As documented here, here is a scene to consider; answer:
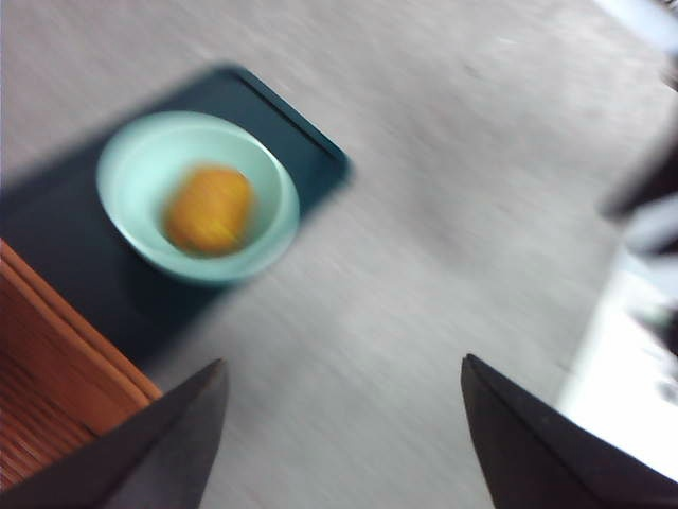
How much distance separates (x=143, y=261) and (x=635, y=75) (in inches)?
28.12

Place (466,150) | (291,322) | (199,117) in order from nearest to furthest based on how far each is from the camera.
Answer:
(291,322), (199,117), (466,150)

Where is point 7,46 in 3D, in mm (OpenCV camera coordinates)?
(-285, -176, 402)

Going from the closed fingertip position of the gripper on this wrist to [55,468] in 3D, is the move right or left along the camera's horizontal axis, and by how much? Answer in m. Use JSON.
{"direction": "left", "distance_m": 0.047}

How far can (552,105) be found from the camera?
602 mm

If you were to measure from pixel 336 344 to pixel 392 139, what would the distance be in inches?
9.00

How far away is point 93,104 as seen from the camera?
0.403 meters

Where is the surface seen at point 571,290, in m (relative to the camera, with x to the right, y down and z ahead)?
(0.217, 0.034, 0.468)

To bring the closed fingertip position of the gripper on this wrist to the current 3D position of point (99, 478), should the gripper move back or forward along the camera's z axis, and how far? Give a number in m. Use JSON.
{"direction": "back", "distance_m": 0.050}

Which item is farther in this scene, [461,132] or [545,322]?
[461,132]

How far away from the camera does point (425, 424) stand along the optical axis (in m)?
0.361

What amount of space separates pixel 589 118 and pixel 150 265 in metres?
0.551

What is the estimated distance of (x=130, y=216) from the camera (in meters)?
0.323

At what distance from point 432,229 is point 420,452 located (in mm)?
197

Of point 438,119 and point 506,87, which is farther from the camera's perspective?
point 506,87

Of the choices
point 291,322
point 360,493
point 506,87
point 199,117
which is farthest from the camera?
point 506,87

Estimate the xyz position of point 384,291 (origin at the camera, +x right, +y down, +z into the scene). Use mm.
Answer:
(31, 30, 404)

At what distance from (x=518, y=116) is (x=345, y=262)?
313 mm

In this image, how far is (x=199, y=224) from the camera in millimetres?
339

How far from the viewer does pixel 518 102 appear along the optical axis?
58.4 cm

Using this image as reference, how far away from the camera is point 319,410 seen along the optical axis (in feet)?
1.123

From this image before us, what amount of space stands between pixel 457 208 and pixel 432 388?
0.184 meters

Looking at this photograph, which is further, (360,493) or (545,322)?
(545,322)

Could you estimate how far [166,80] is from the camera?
43.8 cm

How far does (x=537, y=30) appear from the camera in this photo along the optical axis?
0.676 metres

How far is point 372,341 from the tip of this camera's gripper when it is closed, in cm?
26.0

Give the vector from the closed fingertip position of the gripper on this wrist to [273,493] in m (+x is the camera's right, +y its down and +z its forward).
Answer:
(-0.048, 0.123, 0.187)
